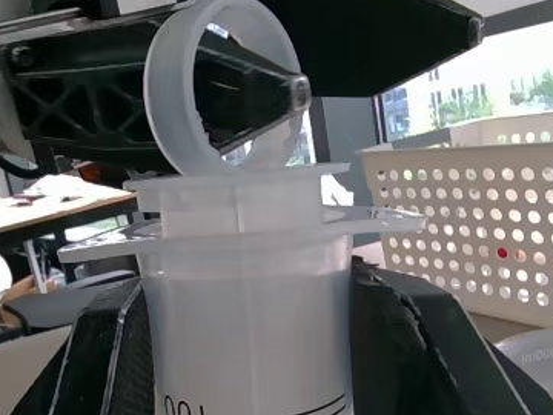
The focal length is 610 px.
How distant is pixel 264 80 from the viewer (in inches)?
4.43

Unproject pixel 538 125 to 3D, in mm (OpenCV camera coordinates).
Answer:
(232, -72, 590)

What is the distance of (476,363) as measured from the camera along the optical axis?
68mm

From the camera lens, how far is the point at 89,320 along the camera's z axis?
80 millimetres

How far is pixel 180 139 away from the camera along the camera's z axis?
93 millimetres

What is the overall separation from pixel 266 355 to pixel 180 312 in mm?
14

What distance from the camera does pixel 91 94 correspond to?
0.436 ft

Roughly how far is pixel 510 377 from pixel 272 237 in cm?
3.5

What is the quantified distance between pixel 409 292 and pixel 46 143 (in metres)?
0.105

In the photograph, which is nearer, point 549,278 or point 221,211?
point 221,211

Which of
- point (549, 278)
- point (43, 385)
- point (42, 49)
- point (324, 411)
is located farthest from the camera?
point (549, 278)

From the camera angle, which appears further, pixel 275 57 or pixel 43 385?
pixel 275 57

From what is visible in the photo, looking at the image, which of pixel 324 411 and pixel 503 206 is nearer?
pixel 324 411

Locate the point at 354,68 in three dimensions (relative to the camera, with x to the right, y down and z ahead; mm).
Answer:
(19, -35, 160)

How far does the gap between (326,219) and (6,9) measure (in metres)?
0.117

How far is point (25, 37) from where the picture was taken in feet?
0.464

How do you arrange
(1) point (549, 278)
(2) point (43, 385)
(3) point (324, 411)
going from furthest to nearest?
(1) point (549, 278)
(3) point (324, 411)
(2) point (43, 385)

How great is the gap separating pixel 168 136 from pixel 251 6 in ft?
0.114

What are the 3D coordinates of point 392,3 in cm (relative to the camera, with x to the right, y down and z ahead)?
(2.5, -4.5, 14.4)

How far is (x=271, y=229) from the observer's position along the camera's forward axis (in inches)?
3.41

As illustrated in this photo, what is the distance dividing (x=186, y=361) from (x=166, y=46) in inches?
1.96

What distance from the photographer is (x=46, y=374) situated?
68 millimetres

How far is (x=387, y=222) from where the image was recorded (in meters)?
0.100
